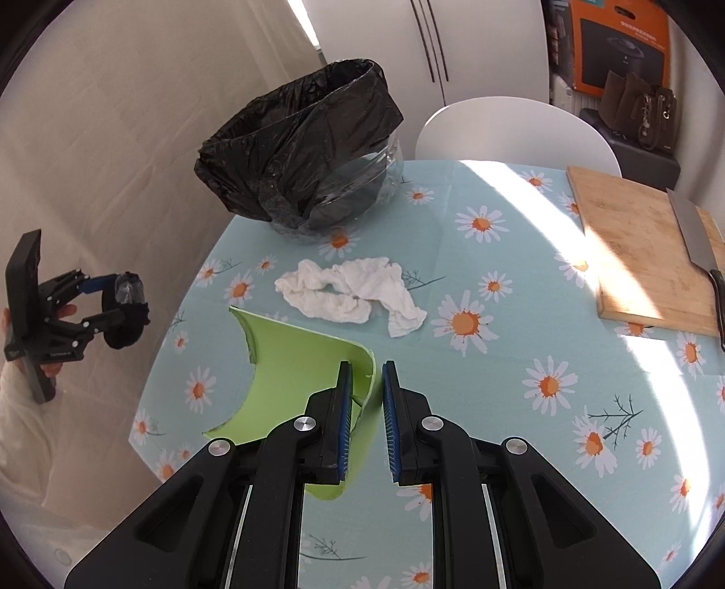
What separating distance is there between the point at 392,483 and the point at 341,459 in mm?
177

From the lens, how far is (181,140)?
509 millimetres

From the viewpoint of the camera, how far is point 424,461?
0.210 feet

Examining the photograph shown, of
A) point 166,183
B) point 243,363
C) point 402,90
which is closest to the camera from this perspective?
point 243,363

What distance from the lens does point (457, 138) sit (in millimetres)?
422

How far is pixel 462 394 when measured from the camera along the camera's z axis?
22.3 centimetres

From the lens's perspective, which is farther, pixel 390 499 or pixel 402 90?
pixel 402 90

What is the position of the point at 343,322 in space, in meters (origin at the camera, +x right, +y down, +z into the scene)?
(-0.019, 0.023, 0.297)

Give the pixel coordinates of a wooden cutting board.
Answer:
[643,244]

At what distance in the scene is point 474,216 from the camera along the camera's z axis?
1.048 ft

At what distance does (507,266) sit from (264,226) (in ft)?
1.229

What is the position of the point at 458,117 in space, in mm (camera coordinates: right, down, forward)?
(176, -333, 403)

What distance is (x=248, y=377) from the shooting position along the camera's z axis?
0.976ft

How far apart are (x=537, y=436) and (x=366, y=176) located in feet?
1.027

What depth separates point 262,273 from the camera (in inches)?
14.96

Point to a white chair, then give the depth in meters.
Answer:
[512,131], 0.369 meters

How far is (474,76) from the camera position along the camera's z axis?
2.702 ft

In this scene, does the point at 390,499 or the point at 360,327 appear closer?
the point at 390,499

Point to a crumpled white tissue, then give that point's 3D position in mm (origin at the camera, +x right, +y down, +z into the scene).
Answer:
(354, 295), at (-7, -7, 300)

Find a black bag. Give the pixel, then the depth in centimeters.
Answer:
[304, 149], 22.7 centimeters

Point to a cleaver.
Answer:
[697, 236]

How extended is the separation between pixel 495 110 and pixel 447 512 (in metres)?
0.551
